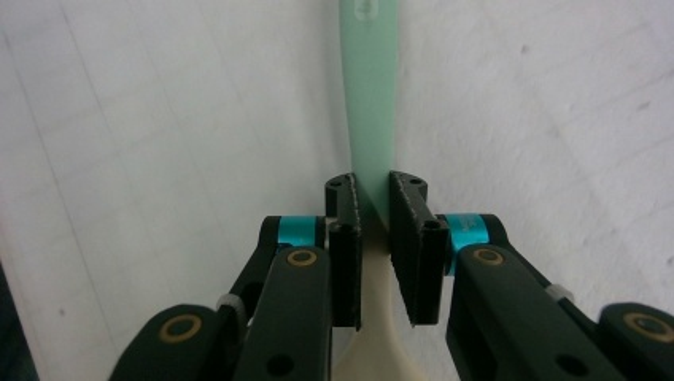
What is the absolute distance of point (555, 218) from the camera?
115mm

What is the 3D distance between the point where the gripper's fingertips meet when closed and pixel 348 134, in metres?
0.026

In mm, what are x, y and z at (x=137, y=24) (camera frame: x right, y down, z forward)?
(-76, -63, 130)

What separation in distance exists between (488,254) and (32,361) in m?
0.145

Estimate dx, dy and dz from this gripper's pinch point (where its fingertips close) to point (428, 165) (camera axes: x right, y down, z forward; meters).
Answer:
(0.022, -0.015, 0.006)

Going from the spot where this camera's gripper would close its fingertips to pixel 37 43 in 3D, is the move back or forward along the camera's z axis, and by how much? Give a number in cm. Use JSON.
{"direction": "forward", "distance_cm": 1.8}

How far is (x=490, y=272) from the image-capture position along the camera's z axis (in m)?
0.060

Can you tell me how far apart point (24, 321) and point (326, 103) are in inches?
4.98

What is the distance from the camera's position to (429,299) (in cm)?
7.3

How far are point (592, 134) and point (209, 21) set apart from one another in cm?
14.4

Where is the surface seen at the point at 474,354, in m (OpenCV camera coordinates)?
(0.024, 0.029, 0.061)

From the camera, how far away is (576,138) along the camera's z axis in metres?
0.118

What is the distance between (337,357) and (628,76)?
13.6cm

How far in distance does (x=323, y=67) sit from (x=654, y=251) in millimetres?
127

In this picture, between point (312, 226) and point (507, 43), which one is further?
point (507, 43)

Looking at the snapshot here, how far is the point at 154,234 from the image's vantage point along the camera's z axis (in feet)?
0.389

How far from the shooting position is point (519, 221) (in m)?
0.115

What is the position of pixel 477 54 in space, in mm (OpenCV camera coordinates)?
(50, -49, 124)

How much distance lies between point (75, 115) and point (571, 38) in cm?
18.2

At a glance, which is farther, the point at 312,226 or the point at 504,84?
the point at 504,84

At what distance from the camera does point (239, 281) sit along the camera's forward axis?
0.219 feet

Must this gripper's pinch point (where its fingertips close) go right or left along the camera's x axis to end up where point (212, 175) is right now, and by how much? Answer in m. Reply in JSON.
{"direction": "left", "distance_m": 0.053}

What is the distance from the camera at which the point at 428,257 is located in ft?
0.230

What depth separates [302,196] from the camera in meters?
0.119
